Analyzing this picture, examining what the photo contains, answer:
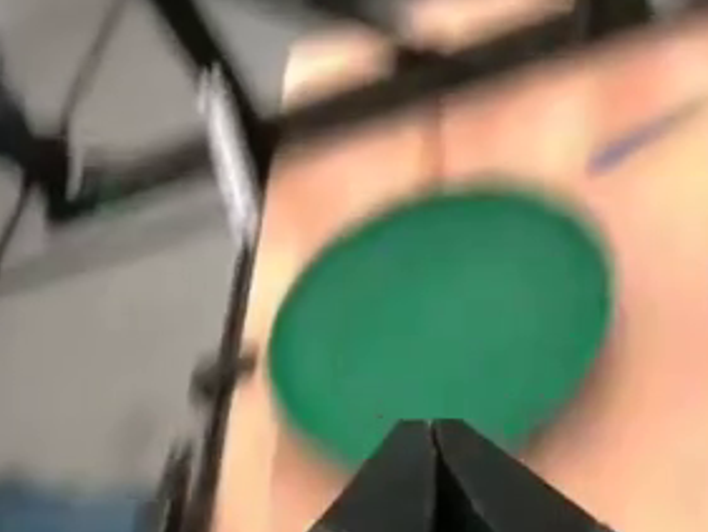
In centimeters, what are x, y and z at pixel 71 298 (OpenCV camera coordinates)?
(-85.2, 10.1, 244.2)

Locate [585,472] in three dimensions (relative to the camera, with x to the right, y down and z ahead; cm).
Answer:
(13.5, 12.1, 47.0)

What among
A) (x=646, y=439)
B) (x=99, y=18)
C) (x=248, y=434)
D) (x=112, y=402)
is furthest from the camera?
(x=99, y=18)

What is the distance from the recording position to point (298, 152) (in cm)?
82.5

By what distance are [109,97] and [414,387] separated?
2.66m

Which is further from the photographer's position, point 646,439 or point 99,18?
point 99,18

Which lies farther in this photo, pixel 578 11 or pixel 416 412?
pixel 578 11

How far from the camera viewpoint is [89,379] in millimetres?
2140

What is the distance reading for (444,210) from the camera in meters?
0.64

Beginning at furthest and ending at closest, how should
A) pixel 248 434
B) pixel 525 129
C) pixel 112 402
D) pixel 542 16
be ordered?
1. pixel 112 402
2. pixel 542 16
3. pixel 525 129
4. pixel 248 434

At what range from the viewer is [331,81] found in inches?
33.65

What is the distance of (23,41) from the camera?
11.664ft

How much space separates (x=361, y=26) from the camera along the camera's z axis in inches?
29.37

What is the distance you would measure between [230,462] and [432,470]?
1.709 feet

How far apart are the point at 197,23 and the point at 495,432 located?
46.0cm

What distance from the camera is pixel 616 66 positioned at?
2.319 ft

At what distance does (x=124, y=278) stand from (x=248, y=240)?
1735 mm

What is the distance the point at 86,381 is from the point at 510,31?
66.63 inches

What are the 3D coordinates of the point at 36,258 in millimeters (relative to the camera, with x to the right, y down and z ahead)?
(-1057, -23, 2696)

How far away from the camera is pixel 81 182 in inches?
35.31

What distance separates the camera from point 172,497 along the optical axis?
53.2 cm

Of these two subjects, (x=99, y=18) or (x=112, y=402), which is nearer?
(x=112, y=402)

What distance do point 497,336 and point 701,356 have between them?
13.2 cm
